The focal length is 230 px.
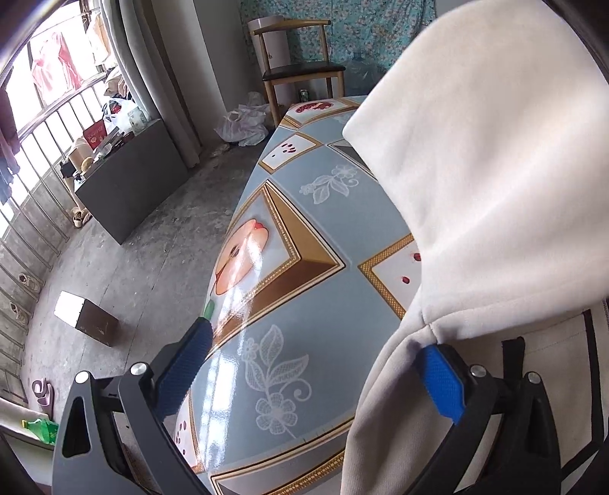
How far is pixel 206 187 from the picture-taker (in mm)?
1074

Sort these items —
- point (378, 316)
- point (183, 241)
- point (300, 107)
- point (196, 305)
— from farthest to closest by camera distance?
point (183, 241) > point (196, 305) > point (300, 107) > point (378, 316)

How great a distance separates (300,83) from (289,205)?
5.583 ft

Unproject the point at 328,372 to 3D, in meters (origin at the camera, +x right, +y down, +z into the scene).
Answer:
(0.012, 0.059, 0.108)

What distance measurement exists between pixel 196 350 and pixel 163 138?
4.118 ft

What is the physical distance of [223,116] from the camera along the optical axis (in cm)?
118.9

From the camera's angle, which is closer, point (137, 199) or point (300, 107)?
point (300, 107)

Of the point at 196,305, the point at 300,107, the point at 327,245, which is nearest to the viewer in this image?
the point at 327,245

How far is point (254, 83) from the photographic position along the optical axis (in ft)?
4.286

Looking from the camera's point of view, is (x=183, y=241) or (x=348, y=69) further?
(x=348, y=69)

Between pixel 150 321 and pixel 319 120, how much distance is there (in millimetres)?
811

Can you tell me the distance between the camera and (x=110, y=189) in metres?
0.792

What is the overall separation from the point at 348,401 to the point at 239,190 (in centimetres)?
103.5

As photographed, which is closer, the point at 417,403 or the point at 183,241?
the point at 417,403

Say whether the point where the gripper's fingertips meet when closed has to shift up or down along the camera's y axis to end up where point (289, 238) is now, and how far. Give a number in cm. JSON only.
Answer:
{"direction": "up", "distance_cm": 4.7}

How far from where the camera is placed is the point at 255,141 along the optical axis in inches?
49.49

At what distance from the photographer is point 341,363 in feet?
0.360

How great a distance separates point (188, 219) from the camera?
0.957m

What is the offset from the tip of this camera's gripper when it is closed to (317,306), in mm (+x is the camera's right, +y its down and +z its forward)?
(8, -6, 0)

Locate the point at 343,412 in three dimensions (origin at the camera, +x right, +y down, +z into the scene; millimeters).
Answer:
(19, 76, 94)

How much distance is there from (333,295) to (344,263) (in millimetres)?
23

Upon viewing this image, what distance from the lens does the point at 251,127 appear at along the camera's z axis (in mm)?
1229

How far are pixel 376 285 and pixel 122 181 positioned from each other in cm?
121.5

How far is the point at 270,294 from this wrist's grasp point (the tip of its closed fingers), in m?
0.026

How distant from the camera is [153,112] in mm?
871

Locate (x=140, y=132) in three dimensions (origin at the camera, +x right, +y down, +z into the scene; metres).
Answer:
(-0.798, -0.602, 0.809)

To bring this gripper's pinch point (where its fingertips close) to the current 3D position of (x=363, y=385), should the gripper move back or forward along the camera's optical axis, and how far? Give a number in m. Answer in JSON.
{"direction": "back", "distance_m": 0.029}
